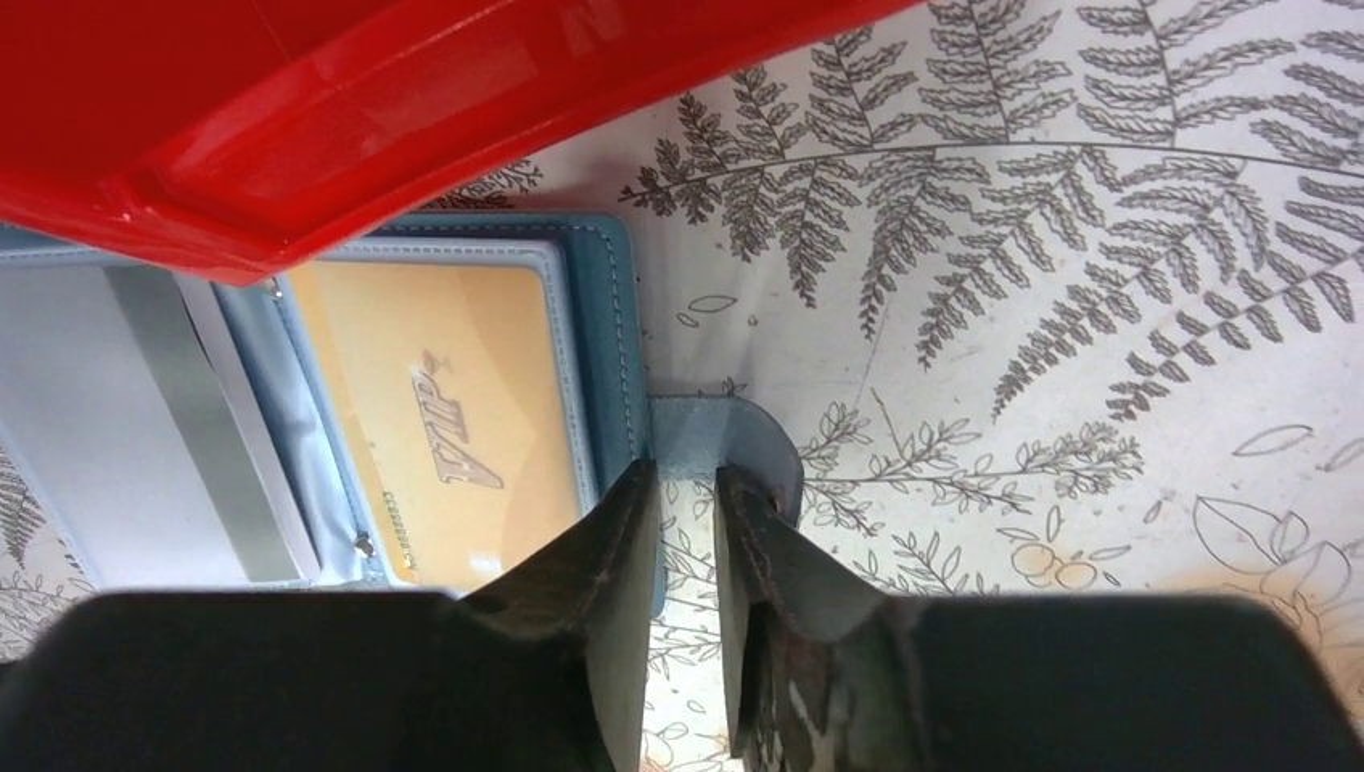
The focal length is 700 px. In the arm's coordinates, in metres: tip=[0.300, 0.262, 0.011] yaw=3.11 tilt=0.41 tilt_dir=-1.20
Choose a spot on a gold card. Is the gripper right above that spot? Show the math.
Gold card: pixel (433, 344)
Going straight down, the gripper lands at: (689, 463)
Error right in the image ~ -0.048 m
Error up in the image ~ 0.031 m
Image right, in the arm's axes = (cos(yaw), sin(yaw)) = (cos(3.11), sin(3.11)) = (-1.000, 0.032)
Image up, in the arm's axes = (-sin(yaw), cos(yaw)) = (-0.032, -1.000)
Move = error right * image right + error up * image up = -0.048 * (-1.000, 0.032) + 0.031 * (-0.032, -1.000) = (0.047, -0.033) m
New position = tip + move = (0.300, 0.262) + (0.047, -0.033) = (0.347, 0.229) m
Distance to move = sqrt(0.047**2 + (-0.033)**2) = 0.057 m
Lined up (within 0.02 m)? 0.057 >= 0.02, so no
